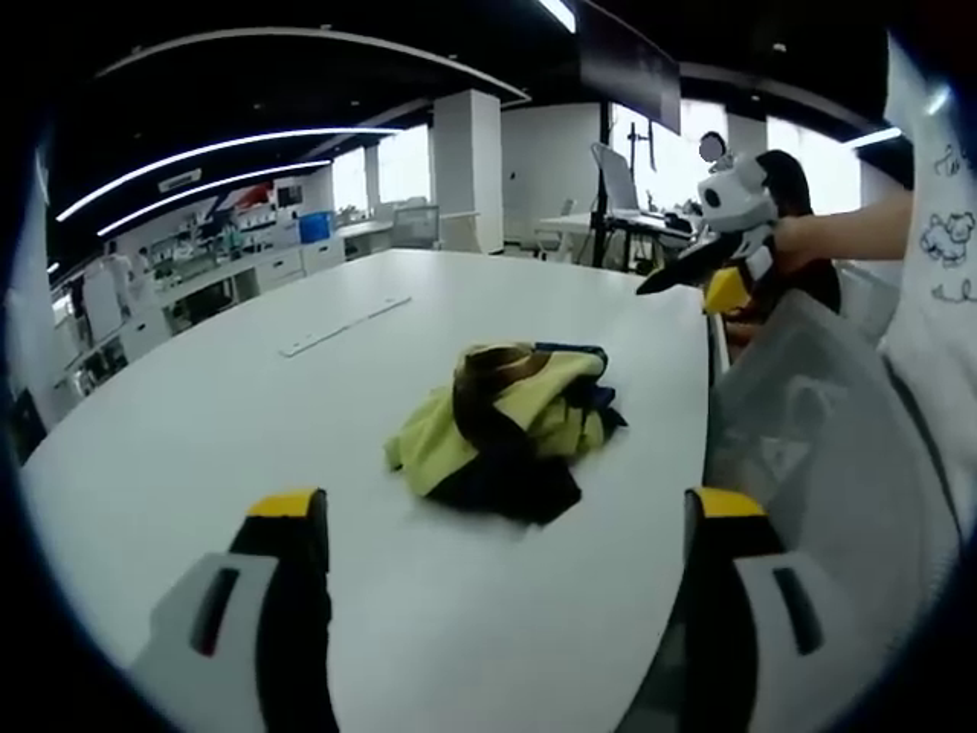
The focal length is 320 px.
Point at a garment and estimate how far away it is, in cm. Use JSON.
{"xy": [490, 442], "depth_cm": 22.0}
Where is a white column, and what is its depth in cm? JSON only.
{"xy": [466, 151], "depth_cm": 373.3}
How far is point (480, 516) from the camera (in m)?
0.219
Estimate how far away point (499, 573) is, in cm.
17.9
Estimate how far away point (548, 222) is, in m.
2.360
